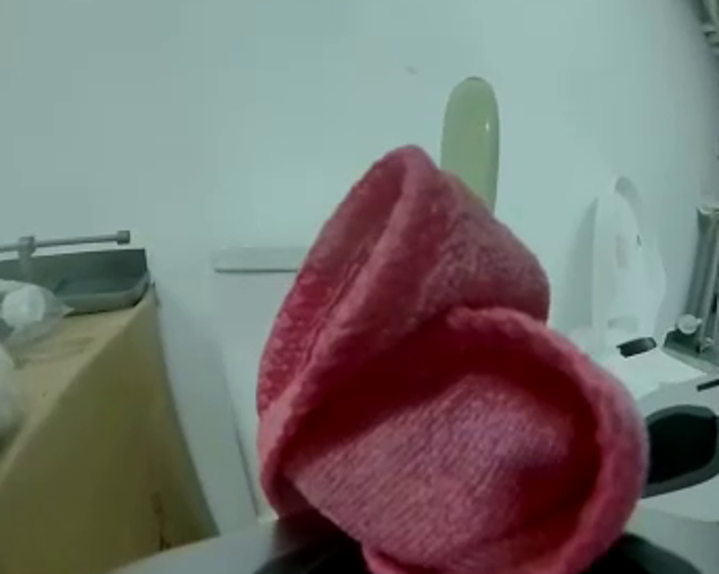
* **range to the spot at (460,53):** 23 in
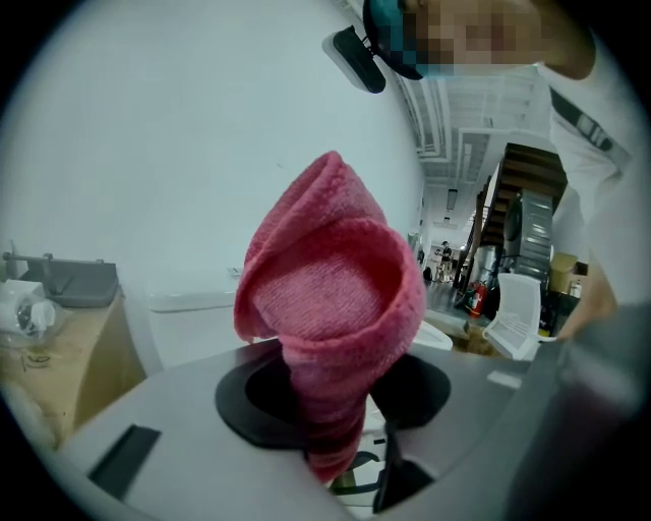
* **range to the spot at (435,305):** 81 in
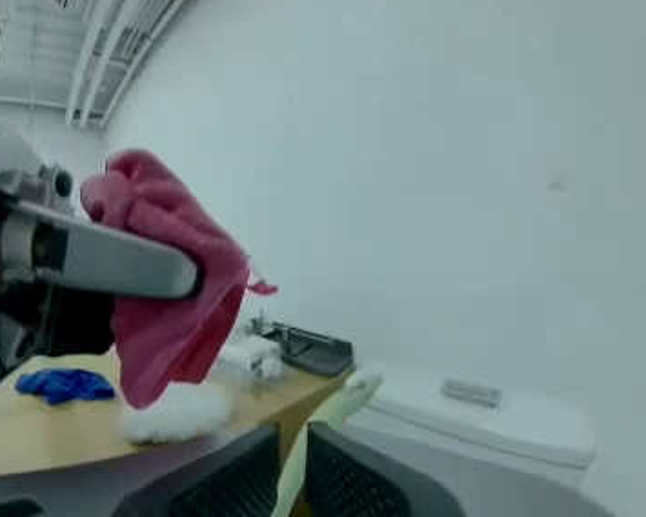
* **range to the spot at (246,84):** 38 in
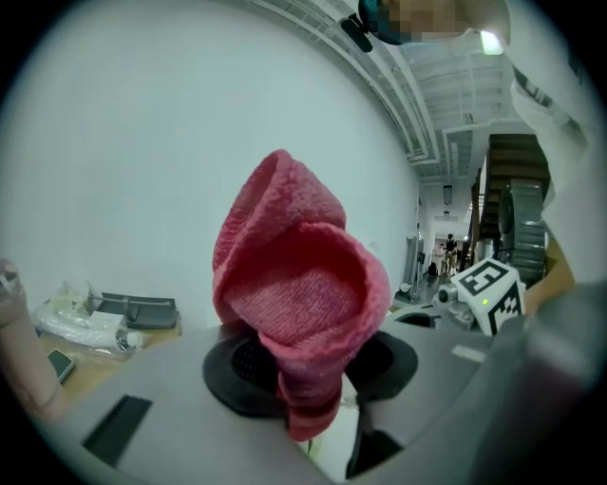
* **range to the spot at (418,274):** 72 in
